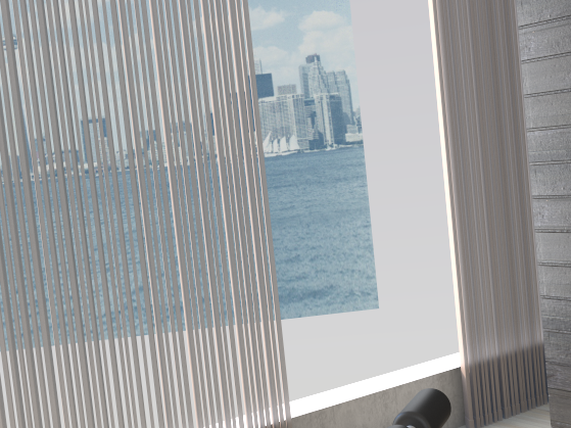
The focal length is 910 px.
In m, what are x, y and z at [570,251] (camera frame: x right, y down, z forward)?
(1.03, 0.14, 3.38)

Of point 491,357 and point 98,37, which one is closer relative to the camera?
point 98,37

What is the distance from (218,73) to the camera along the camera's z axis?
3.20 meters

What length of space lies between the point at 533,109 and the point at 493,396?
133 cm

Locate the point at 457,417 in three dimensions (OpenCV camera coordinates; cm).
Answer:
(75, 89, 402)

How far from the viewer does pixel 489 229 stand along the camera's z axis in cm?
402

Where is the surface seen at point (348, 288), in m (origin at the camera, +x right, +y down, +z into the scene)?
(2.28, 2.72, 33.25)

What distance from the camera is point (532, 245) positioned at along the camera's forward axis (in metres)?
4.19

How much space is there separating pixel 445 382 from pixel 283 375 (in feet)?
3.07

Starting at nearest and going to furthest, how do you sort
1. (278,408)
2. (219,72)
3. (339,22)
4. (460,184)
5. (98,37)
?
(98,37), (219,72), (278,408), (460,184), (339,22)

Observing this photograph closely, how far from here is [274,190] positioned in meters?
32.7

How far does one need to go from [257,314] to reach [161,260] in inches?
1161

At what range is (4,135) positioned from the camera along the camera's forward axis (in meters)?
2.76

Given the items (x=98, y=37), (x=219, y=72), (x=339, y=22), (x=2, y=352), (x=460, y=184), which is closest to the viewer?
(x=2, y=352)

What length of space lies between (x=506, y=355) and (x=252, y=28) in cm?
2916

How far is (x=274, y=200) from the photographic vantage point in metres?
32.7

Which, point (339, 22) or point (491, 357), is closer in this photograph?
point (491, 357)

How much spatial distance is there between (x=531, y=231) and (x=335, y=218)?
2887 cm

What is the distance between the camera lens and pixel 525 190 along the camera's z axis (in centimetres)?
419

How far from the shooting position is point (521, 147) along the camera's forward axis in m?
4.15

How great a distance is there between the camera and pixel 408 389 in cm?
385

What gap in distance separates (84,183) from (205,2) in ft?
2.59
